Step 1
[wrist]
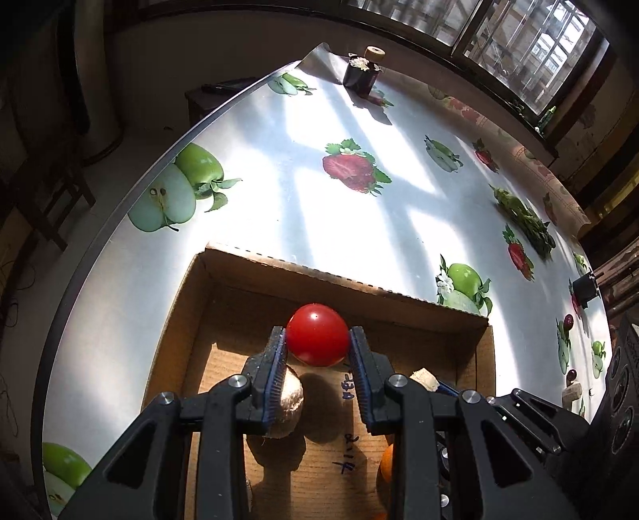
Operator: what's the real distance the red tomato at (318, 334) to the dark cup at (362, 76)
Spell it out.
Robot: forty-three centimetres
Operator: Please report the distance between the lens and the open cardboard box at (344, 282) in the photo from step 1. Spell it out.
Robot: thirteen centimetres
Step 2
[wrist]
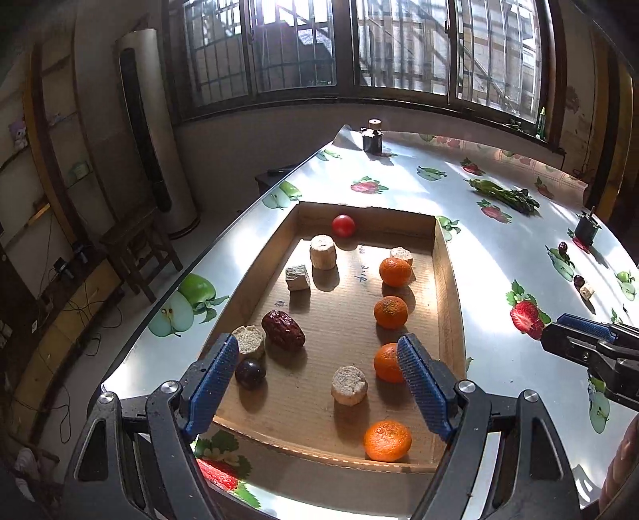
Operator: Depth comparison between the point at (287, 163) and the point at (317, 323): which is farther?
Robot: the point at (287, 163)
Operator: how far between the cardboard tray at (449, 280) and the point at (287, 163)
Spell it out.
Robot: one hundred forty-six centimetres
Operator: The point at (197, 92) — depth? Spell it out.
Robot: one hundred forty-four centimetres
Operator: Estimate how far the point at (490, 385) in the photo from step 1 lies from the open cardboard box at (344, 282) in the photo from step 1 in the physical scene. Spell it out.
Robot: thirteen centimetres
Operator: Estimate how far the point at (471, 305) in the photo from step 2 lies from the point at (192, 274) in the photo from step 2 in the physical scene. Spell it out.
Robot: thirty-three centimetres
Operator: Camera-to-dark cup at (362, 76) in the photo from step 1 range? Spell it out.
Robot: thirty-three centimetres
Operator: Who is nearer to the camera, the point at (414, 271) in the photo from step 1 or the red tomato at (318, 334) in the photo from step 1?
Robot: the red tomato at (318, 334) in the photo from step 1
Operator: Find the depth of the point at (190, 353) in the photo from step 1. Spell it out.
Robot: twelve centimetres
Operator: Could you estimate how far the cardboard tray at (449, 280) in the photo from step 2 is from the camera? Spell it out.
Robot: twenty-three centimetres
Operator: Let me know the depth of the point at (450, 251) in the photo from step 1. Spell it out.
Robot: twenty-two centimetres
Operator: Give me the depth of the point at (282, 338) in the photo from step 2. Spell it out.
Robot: twenty-one centimetres
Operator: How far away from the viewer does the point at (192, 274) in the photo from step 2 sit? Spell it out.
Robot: twenty-seven centimetres
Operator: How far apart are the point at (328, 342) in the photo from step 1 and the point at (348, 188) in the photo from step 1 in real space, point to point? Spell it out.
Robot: sixteen centimetres
